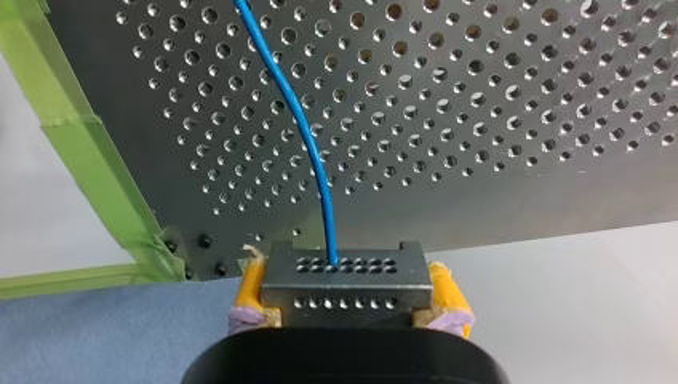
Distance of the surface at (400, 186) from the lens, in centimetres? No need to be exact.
Approximately 33 centimetres.
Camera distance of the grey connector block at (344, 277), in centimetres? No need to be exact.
11 centimetres, roughly.
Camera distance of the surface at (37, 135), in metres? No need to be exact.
The depth is 0.32 metres.
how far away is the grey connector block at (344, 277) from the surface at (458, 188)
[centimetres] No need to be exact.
The distance is about 23 centimetres.
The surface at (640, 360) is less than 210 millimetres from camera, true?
no
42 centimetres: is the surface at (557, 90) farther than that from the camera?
no
